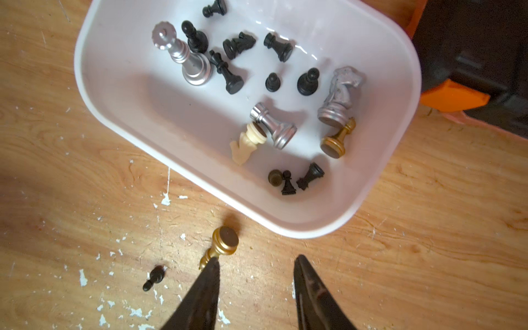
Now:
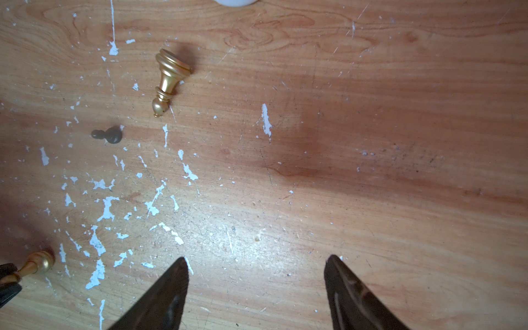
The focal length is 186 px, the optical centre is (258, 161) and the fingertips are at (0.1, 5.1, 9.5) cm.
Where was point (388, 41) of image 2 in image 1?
[398, 248]
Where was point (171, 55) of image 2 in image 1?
[223, 241]
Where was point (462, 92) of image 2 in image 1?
[446, 297]
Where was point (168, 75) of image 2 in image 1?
[220, 253]
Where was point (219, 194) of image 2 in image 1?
out of view
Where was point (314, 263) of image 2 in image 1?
out of view
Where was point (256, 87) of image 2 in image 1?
[290, 260]
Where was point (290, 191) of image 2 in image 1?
out of view
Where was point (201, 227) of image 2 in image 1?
out of view
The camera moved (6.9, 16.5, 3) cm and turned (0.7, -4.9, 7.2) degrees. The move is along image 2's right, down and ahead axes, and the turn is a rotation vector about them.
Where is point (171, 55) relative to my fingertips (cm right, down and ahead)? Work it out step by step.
Match in image 1: (223, 241)
Lens distortion: small
Without the rotation = (223, 241) rotated by (-0.7, 4.9, -7.2) degrees = (249, 246)
Disparity in y = 246 − 55 = 191 px
Pixels from centre = 246 − 161 = 85 px
Depth = (focal length × move down − pixels from centre × move ahead) / disparity = (186 × 16.5 − 85 × 3) / 191 = (3069 − 255) / 191 = 2814 / 191 = 14.7 cm
Right of the camera ≈ -6.9 cm
Down from the camera ≈ -7.7 cm
Offset = (right, down, depth) − fingertips = (-6.9, -7.7, 14.7) − (0.1, 5.1, 9.5) = (-7.0, -12.8, 5.2) cm
Between the fingers? no
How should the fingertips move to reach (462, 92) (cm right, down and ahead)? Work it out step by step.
Match in image 1: (446, 297)
Lens distortion: small, but non-square pixels can throw off triangulation
Depth ≈ 15.1 cm
Right of the camera ≈ 16.7 cm
Down from the camera ≈ -5.2 cm
Offset = (right, down, depth) − fingertips = (16.7, -5.2, 15.1) − (0.1, 5.1, 9.5) = (16.6, -10.3, 5.6) cm
Between the fingers? no
